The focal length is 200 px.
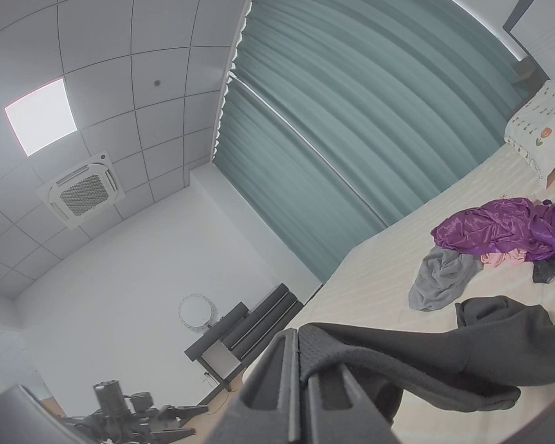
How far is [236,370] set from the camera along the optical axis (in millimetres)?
2418

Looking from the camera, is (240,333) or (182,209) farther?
(182,209)

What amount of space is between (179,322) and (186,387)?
0.937 meters

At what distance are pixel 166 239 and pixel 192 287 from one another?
881mm

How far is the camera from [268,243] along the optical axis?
3.146 meters

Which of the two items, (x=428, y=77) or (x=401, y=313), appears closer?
(x=401, y=313)

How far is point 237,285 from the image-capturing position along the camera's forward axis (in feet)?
9.948

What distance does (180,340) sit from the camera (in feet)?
8.061

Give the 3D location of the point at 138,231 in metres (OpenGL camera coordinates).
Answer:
(-2.258, -0.146, -2.957)

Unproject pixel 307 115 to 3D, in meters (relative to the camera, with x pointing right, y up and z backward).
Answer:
(0.278, 1.027, -1.805)

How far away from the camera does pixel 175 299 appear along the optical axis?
8.844 feet

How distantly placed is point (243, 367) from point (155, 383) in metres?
1.274

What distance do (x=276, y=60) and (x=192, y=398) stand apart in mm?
4175

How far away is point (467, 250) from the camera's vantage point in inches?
15.93

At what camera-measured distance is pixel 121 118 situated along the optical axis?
1695mm

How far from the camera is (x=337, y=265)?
8.589 ft

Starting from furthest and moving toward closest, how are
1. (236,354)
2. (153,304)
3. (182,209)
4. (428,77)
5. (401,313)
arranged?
(182,209) > (153,304) > (236,354) > (428,77) > (401,313)

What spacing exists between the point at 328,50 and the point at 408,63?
0.665m

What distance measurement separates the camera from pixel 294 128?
199.4 centimetres

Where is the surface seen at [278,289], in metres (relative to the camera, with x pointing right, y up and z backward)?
(0.001, -0.997, -2.905)

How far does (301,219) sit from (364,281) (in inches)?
66.96

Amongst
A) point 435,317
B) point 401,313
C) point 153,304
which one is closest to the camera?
point 435,317

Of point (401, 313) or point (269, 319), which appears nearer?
point (401, 313)
